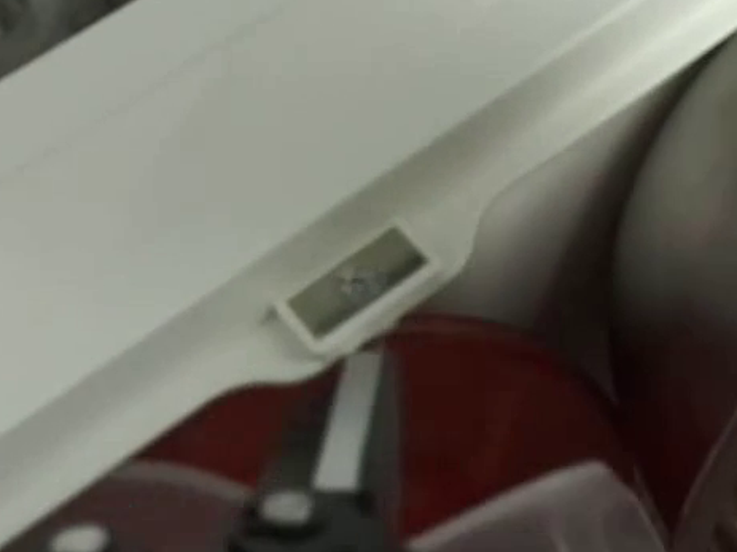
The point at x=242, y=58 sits 19 cm from the camera.
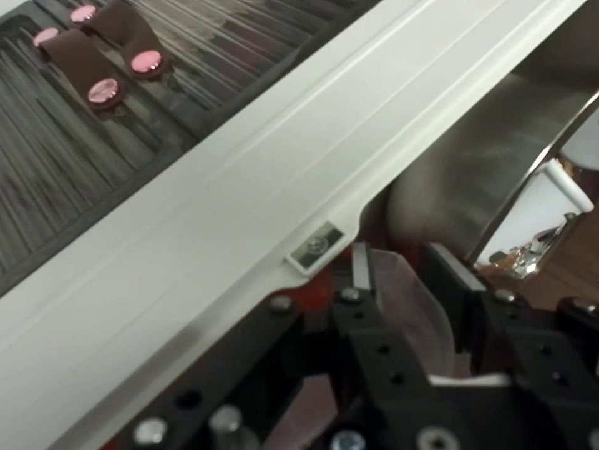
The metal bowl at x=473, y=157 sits 20 cm from the camera.
